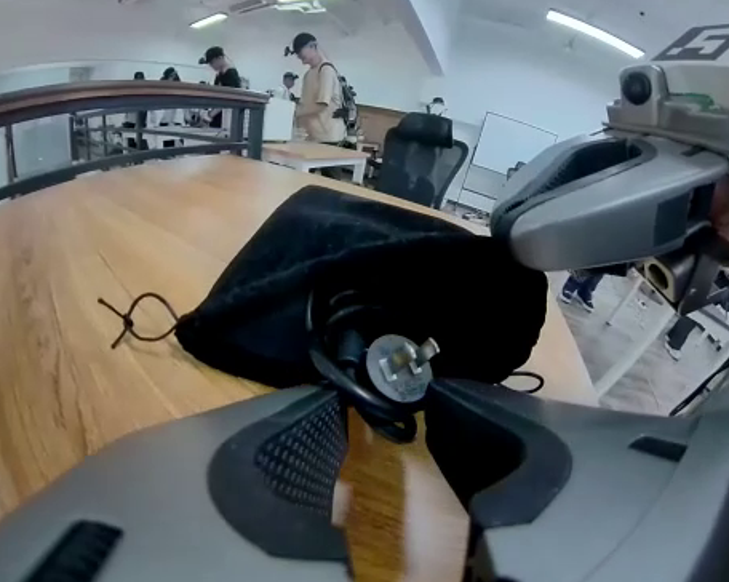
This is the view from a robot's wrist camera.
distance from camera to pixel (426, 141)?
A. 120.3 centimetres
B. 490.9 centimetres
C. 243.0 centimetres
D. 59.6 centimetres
A
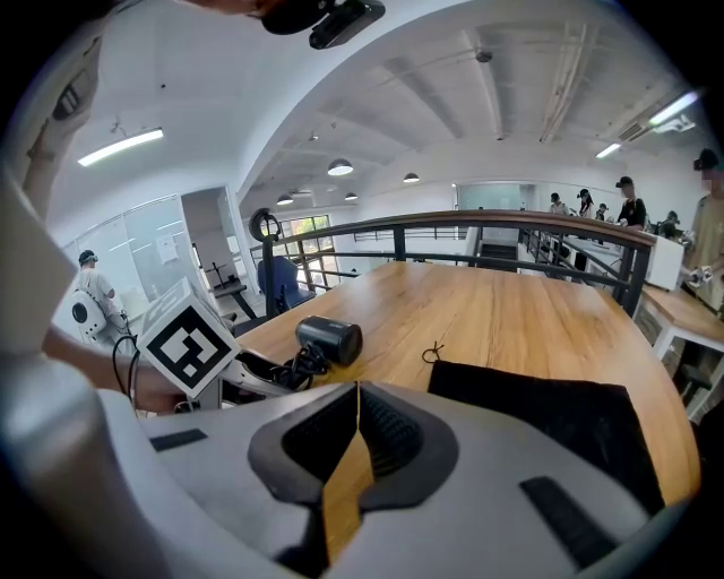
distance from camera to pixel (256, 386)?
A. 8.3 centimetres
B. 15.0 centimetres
B
